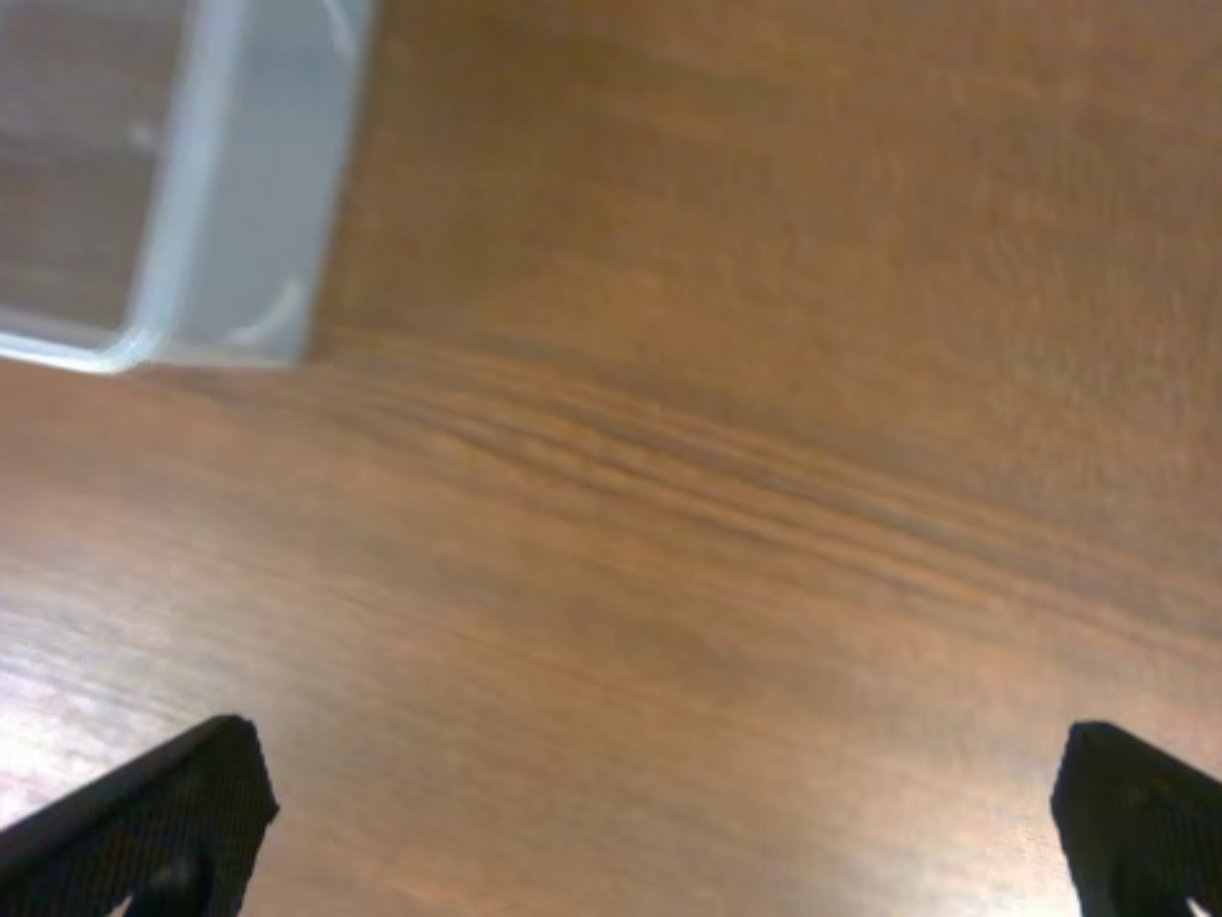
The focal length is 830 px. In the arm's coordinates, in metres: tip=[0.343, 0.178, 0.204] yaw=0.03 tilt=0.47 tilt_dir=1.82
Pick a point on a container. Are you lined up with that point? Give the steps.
Container: pixel (95, 141)
Spot straight below the gripper: (717, 564)
Gap right in the picture ~ -0.258 m
Gap up in the picture ~ 0.172 m
Picture right, in the arm's axes = (cos(yaw), sin(yaw)) = (cos(0.03), sin(0.03)) = (1.000, 0.030)
Picture up, in the arm's axes = (-sin(yaw), cos(yaw)) = (-0.030, 1.000)
Move = gap right * picture right + gap up * picture up = -0.258 * (1.000, 0.030) + 0.172 * (-0.030, 1.000) = (-0.263, 0.164) m
New position = tip + move = (0.343, 0.178) + (-0.263, 0.164) = (0.080, 0.342) m
Length of the move = sqrt((-0.263)**2 + 0.164**2) = 0.310 m
Lined up (within 0.02 m)? 0.310 >= 0.02, so no
